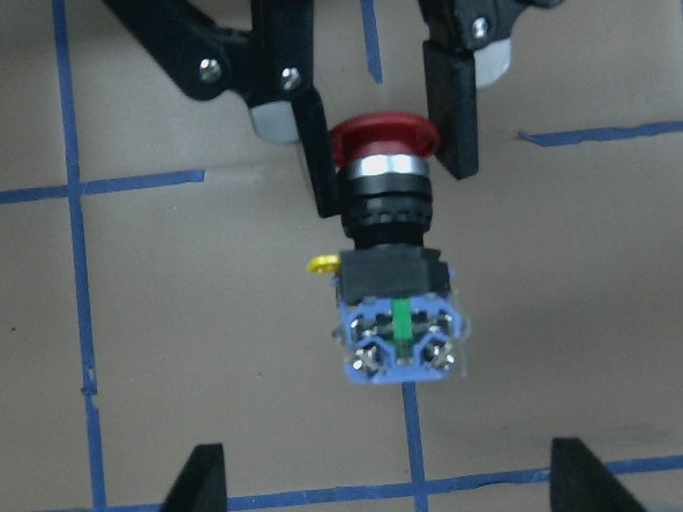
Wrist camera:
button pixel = 395,272
